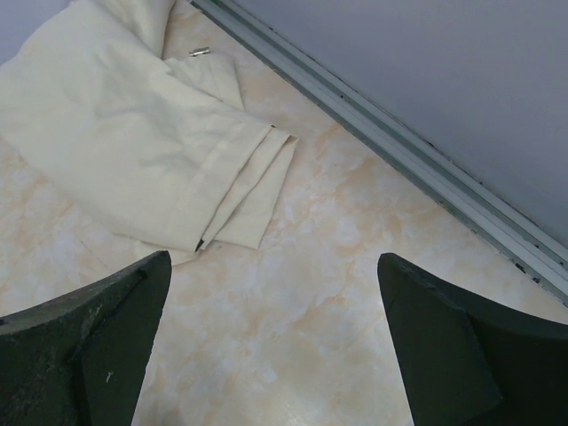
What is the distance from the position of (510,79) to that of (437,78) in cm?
6.2

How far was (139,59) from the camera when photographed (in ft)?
1.201

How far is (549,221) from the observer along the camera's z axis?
0.300m

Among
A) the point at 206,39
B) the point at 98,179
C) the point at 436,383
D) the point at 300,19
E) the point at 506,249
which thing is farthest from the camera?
the point at 206,39

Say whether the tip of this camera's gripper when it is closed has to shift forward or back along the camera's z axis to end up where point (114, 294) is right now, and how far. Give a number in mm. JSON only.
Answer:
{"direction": "back", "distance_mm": 47}

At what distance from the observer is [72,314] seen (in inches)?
3.30

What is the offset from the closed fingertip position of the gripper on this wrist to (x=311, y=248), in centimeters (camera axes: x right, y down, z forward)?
(2.9, 0.9, 16.4)

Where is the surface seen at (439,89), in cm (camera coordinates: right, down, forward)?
(13.2, -10.7, 29.2)

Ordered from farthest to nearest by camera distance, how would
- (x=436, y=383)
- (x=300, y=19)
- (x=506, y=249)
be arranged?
(x=300, y=19) → (x=506, y=249) → (x=436, y=383)

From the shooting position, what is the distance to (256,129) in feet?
1.045

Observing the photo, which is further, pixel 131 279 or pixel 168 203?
pixel 168 203

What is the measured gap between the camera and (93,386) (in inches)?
3.58

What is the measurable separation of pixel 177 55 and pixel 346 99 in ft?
0.687

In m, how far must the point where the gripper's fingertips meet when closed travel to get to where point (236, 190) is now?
0.167

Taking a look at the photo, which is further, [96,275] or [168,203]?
[96,275]

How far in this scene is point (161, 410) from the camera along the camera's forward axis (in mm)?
291

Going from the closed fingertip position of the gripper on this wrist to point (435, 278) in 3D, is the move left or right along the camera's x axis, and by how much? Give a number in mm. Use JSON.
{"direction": "right", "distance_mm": 55}

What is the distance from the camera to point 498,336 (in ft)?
0.232

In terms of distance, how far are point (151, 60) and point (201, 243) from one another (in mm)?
213

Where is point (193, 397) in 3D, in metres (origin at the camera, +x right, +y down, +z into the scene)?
(-0.076, 0.152, 0.290)

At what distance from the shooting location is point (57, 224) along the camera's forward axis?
37.1 centimetres

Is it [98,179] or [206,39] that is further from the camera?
[206,39]

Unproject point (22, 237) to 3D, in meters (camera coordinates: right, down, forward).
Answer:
(-0.284, 0.023, 0.374)

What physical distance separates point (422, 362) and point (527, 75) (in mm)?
213

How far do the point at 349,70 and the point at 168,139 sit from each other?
0.204 metres

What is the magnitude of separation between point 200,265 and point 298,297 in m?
0.098

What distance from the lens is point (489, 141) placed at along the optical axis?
0.291 m
